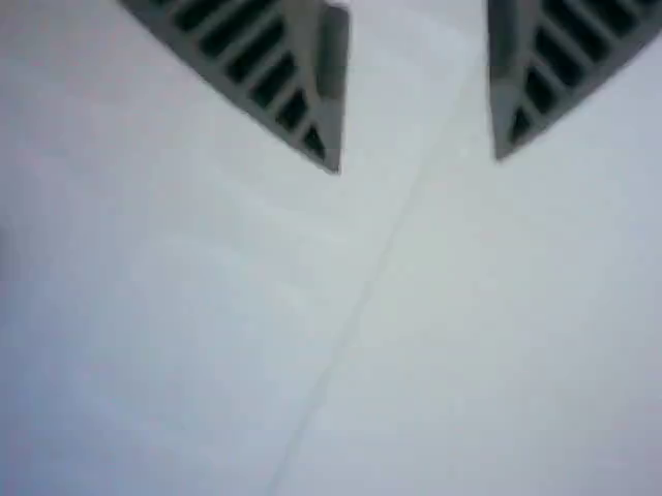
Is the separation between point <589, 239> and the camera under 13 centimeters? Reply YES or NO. NO
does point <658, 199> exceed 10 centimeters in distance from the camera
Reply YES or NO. YES
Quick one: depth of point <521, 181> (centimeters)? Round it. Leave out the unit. 27
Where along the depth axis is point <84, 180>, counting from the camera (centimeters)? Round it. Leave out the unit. 26
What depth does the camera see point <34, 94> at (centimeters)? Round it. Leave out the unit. 24
